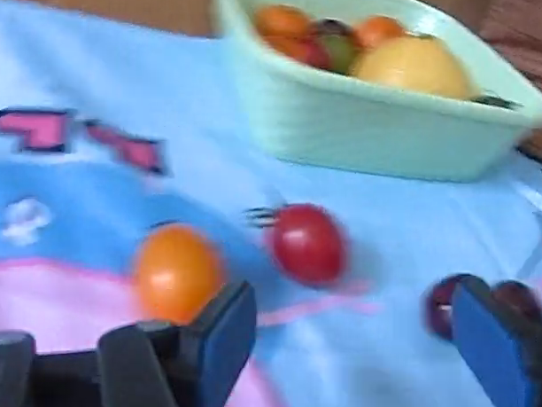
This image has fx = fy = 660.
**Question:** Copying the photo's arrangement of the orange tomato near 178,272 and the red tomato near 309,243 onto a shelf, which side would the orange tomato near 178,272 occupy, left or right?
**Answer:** left

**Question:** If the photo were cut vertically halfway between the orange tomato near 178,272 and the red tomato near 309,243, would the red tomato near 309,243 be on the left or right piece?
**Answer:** right

